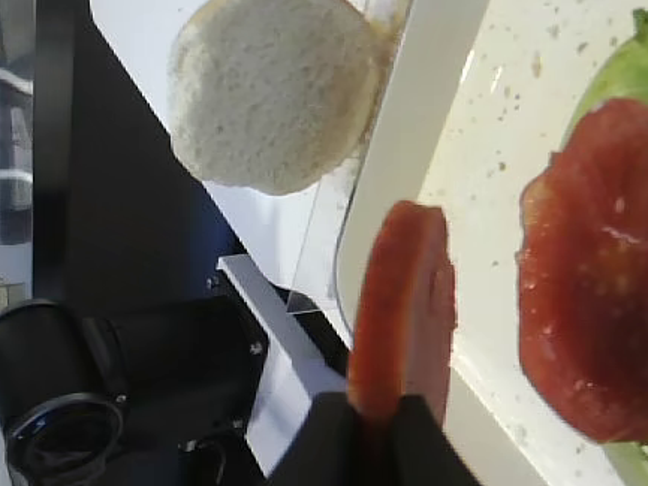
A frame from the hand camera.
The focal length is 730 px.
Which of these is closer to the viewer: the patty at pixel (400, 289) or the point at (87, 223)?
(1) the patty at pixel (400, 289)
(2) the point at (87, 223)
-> 1
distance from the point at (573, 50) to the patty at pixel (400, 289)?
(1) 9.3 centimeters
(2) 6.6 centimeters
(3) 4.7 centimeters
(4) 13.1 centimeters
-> 4
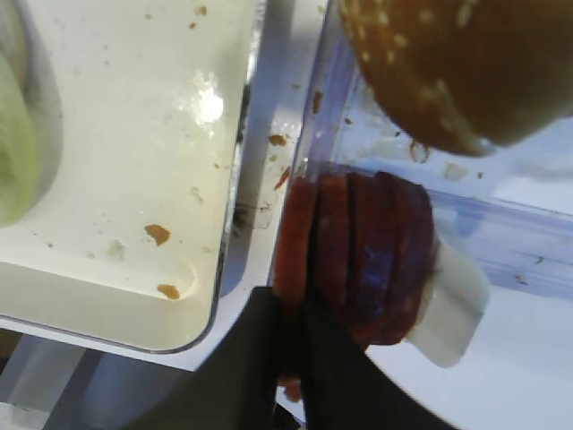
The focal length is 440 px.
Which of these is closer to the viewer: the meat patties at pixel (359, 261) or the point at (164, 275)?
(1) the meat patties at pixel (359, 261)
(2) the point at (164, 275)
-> 1
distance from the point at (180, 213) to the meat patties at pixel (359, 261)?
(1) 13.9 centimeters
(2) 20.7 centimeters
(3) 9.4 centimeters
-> 3
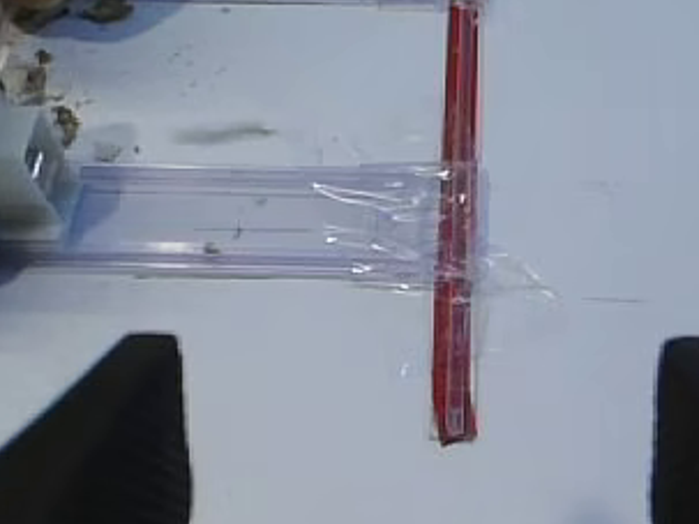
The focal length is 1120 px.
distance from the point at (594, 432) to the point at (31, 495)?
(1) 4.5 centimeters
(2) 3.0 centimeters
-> 1
